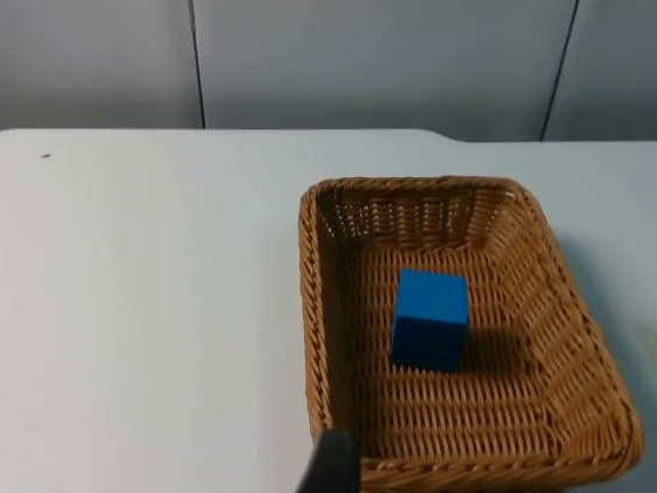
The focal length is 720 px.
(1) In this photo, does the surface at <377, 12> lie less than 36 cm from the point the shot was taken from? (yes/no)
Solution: no
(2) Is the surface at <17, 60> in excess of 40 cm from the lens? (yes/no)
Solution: yes
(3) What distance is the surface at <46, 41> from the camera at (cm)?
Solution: 79.6 cm
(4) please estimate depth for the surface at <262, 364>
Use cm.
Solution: 54.8 cm
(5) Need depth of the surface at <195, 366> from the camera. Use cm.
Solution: 54.5 cm
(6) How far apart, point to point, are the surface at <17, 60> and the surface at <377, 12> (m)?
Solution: 0.401 m
